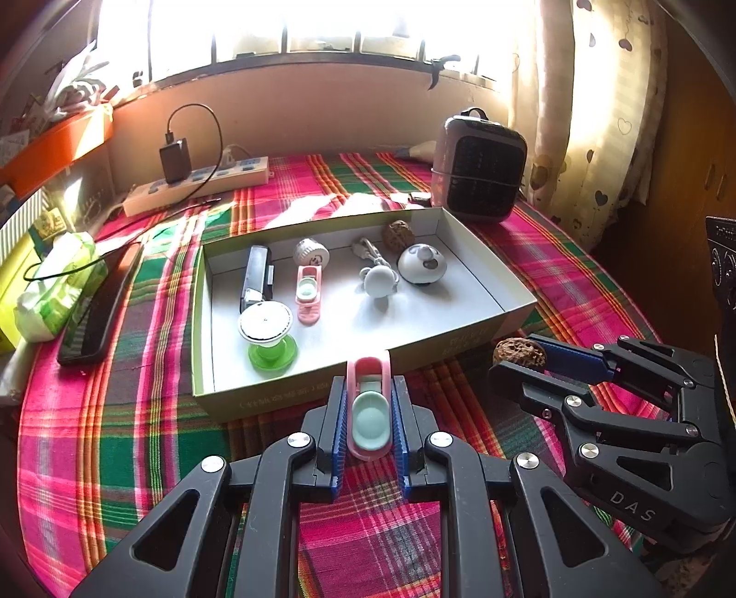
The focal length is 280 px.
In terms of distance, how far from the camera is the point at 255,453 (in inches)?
5.49

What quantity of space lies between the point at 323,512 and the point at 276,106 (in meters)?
0.596

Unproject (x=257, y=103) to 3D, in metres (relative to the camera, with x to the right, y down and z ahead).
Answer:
(-0.208, -0.396, 0.398)

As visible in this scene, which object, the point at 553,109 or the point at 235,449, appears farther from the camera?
the point at 553,109

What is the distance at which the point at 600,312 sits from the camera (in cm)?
24.8

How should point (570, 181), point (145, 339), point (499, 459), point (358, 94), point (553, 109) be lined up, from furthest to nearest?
1. point (570, 181)
2. point (358, 94)
3. point (553, 109)
4. point (145, 339)
5. point (499, 459)

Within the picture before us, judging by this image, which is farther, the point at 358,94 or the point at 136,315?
the point at 358,94

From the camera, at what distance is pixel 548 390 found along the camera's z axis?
0.104 metres

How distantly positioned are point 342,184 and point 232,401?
34.9 centimetres

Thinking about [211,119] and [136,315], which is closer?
[136,315]

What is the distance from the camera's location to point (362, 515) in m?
0.122

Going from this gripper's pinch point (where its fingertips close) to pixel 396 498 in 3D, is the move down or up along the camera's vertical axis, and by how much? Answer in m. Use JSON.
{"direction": "down", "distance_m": 0.066}

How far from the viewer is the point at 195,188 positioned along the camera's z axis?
33.6 cm

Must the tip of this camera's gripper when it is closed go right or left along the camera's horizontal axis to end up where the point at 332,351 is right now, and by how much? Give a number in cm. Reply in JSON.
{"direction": "left", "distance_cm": 2.4}

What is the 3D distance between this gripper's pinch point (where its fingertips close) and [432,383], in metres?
0.067

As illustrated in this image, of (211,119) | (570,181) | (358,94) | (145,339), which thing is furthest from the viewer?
(570,181)

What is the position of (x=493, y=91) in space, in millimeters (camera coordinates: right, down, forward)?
(295, -519, 466)

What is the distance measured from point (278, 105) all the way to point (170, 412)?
533 mm

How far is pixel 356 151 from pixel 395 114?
4.64 inches

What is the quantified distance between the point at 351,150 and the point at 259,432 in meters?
0.552

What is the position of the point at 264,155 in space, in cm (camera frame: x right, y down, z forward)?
(-20.4, -31.2, 47.3)

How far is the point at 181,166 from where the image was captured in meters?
0.322

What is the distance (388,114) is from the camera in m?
0.478

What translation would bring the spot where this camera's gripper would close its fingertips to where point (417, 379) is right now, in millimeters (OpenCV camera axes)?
(33, 9, 52)

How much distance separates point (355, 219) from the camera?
0.820 ft

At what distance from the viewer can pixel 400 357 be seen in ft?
0.535

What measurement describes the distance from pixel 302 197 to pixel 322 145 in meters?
0.242
